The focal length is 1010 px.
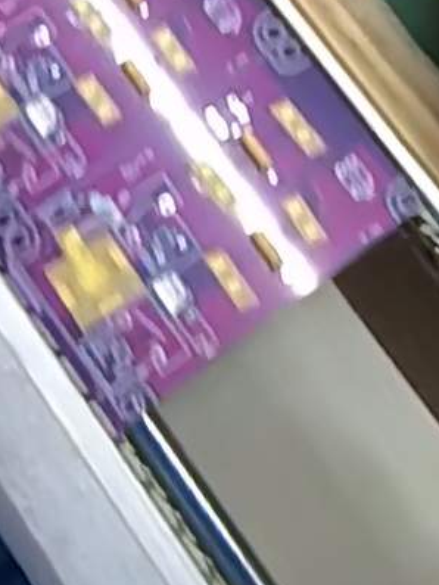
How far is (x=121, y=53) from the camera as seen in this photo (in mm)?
389

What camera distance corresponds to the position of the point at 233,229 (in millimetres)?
383

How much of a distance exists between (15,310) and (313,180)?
0.404 feet

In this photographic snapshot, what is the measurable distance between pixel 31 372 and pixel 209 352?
0.216 ft

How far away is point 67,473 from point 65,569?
0.031 metres

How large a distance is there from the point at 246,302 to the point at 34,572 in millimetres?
120

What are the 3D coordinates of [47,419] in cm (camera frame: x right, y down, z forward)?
(-6.1, 4.4, 36.1)

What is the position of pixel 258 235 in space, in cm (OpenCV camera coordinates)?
(1.4, -2.2, 38.3)

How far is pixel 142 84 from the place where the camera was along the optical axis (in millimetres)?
388

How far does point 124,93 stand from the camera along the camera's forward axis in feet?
1.272

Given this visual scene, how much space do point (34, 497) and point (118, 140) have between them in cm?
13.4

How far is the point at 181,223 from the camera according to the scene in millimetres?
385

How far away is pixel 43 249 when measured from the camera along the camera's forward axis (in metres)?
0.380

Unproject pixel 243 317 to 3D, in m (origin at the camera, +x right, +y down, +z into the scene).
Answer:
(0.009, 0.009, 0.384)

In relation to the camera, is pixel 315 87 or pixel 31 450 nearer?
pixel 31 450

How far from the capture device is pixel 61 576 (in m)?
0.356

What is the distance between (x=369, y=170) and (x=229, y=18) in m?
0.081

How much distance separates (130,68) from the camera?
1.270 feet

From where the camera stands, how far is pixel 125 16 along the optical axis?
391 mm
